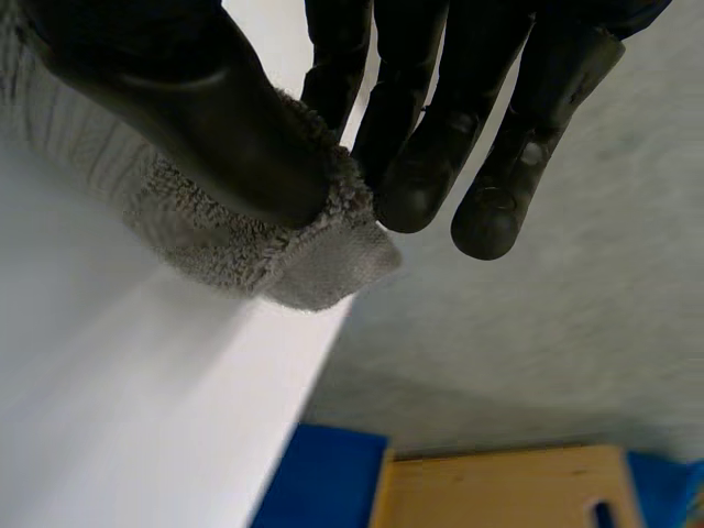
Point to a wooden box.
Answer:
(506,490)

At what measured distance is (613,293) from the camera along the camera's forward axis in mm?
594

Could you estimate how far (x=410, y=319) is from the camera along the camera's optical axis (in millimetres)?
724

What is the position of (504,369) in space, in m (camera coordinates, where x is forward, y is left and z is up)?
(0.731, -0.264, -0.184)

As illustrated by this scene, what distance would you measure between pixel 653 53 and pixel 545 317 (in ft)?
1.186

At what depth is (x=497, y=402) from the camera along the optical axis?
30.93 inches

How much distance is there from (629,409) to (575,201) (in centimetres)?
40.4

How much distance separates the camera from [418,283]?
68.8cm

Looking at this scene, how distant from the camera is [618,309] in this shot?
607 mm

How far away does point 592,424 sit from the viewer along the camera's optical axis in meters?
0.756

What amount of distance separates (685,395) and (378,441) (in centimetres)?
57.3

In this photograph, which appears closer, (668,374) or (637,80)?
(637,80)

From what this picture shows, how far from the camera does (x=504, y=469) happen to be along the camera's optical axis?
0.832m

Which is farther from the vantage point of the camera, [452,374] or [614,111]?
[452,374]

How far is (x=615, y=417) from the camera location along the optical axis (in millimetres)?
733

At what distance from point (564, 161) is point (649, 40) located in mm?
145

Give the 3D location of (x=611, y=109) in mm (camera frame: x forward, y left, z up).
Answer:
(493, -302, 173)
